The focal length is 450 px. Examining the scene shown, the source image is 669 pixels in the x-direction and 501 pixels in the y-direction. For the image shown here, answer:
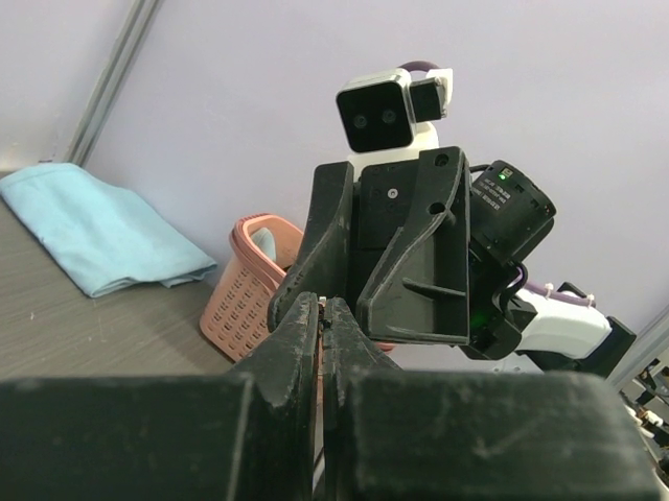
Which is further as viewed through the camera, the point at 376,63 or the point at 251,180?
the point at 251,180

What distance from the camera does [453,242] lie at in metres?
0.224

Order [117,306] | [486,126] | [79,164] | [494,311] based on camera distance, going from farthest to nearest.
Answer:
[79,164] → [486,126] → [117,306] → [494,311]

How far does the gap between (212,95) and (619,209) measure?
0.698 meters

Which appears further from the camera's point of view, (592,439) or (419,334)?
(419,334)

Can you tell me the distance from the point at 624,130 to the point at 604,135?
0.026m

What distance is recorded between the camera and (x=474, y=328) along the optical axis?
1.103ft

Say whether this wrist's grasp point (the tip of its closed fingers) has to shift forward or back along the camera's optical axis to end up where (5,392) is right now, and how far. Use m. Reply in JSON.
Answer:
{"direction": "back", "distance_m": 0.116}

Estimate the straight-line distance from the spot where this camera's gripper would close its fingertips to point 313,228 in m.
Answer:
0.087

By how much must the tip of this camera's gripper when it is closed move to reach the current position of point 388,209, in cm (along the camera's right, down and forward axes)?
(3.5, -4.2, 10.2)

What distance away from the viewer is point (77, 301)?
2.007 feet

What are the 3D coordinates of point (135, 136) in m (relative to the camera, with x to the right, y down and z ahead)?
(-0.393, -0.225, 0.880)

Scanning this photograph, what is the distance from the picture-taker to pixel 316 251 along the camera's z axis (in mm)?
211

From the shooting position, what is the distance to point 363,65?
2.423 feet

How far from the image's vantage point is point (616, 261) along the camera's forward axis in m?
0.688

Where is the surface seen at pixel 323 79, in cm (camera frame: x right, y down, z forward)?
(-1.9, -28.7, 76.0)

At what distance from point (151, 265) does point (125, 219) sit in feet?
0.371

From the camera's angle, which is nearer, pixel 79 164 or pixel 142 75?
pixel 142 75

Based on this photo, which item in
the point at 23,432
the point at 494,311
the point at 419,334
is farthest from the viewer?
the point at 494,311

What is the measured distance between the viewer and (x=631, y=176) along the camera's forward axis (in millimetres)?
665

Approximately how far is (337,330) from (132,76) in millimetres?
917

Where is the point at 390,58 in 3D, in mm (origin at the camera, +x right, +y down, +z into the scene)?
(89, -307, 726)

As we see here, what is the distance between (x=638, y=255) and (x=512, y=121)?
0.274 metres

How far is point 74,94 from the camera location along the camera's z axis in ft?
2.699

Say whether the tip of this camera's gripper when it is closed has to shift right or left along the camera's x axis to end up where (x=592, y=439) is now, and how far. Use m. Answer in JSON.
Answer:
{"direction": "right", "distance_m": 0.023}

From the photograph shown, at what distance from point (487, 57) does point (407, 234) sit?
600mm

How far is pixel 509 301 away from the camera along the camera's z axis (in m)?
0.356
